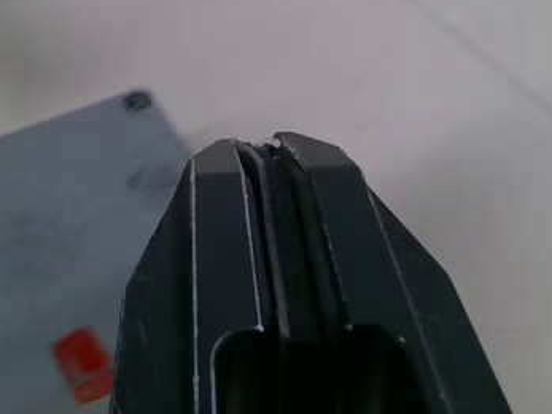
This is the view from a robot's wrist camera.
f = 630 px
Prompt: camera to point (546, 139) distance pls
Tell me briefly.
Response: In this image, the depth of point (546, 139) is roughly 0.243m.

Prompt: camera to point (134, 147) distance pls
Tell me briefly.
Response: In this image, the depth of point (134, 147) is roughly 0.150m.

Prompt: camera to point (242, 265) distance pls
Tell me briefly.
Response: In this image, the depth of point (242, 265) is roughly 0.065m.

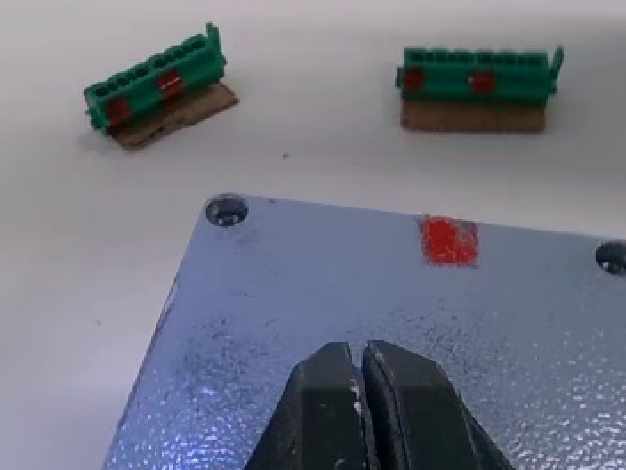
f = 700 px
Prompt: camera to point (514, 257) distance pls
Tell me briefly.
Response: In this image, the depth of point (514, 257) is roughly 0.115m.

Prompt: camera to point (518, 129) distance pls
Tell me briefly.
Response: In this image, the depth of point (518, 129) is roughly 0.213m.

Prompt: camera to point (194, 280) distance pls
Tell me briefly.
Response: In this image, the depth of point (194, 280) is roughly 0.112m.

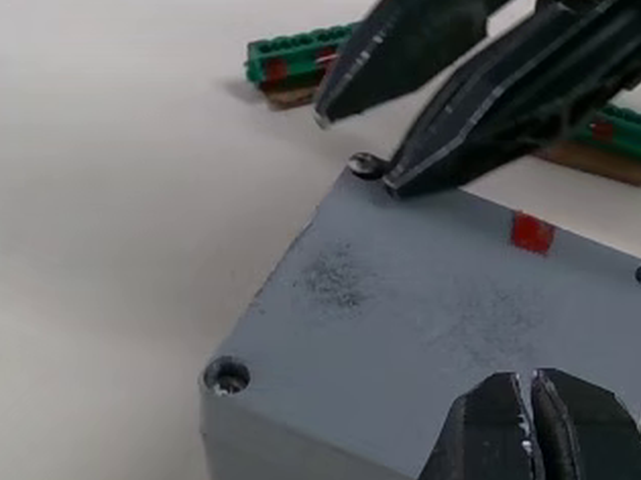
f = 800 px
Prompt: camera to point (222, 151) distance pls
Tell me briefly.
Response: In this image, the depth of point (222, 151) is roughly 0.246m.

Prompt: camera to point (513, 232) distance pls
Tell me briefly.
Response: In this image, the depth of point (513, 232) is roughly 0.157m.

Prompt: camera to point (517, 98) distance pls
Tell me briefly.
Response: In this image, the depth of point (517, 98) is roughly 0.160m.

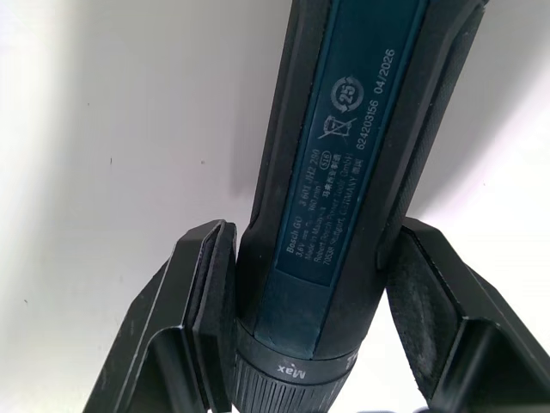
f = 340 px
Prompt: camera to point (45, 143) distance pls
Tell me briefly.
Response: In this image, the depth of point (45, 143) is roughly 0.103m.

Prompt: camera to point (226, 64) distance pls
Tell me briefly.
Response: In this image, the depth of point (226, 64) is roughly 0.084m.

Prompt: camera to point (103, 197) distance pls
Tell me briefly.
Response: In this image, the depth of point (103, 197) is roughly 0.108m.

